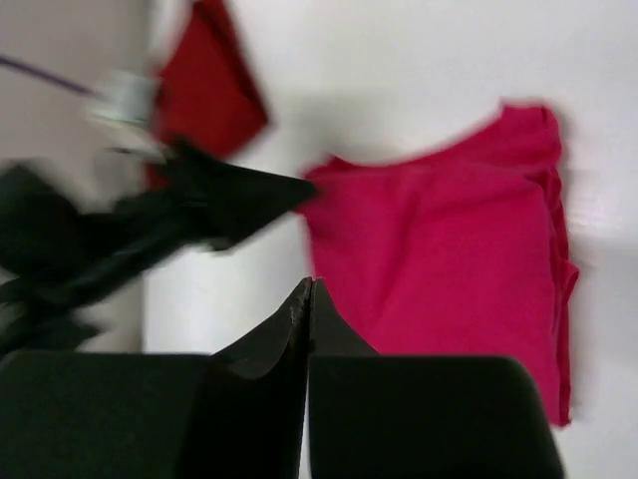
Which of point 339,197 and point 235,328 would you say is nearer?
point 339,197

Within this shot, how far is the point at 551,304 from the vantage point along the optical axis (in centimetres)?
26.0

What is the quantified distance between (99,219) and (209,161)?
0.302ft

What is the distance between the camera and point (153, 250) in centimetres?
29.5

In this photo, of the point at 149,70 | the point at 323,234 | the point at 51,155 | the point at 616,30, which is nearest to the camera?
the point at 616,30

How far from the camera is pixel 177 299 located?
62.9 centimetres

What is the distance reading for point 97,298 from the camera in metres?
0.300

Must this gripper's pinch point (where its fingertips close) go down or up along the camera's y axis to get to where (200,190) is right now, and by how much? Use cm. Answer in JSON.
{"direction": "up", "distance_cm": 5.3}

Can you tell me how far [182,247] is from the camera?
0.309 metres

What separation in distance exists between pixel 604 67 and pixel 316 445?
1.032ft

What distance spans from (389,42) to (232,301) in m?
0.370

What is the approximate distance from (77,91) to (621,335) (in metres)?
0.745

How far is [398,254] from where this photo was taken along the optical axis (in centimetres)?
33.0

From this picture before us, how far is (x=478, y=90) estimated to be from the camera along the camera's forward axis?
0.305 metres

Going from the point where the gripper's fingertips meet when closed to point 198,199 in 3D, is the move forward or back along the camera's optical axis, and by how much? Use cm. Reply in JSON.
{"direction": "forward", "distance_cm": 13.7}

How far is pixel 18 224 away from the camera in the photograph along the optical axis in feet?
0.776

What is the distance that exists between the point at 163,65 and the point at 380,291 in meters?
0.440

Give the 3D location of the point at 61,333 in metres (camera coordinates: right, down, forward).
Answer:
(-0.191, 0.070, 0.278)

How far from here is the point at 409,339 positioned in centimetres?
34.0

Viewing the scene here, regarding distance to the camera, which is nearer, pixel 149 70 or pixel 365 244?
pixel 365 244

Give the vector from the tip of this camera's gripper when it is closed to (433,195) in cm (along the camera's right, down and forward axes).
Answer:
(8.7, -5.1, 15.3)

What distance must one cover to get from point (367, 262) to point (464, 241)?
3.52 inches

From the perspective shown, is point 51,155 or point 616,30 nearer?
point 616,30

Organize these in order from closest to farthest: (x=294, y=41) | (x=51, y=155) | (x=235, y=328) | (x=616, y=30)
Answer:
(x=616, y=30) < (x=294, y=41) < (x=235, y=328) < (x=51, y=155)

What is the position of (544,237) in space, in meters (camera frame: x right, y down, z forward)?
(0.146, 0.000, 0.262)

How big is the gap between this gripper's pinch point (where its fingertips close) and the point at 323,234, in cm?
22.2

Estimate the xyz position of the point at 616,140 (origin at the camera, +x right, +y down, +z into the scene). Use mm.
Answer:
(188, -63, 252)
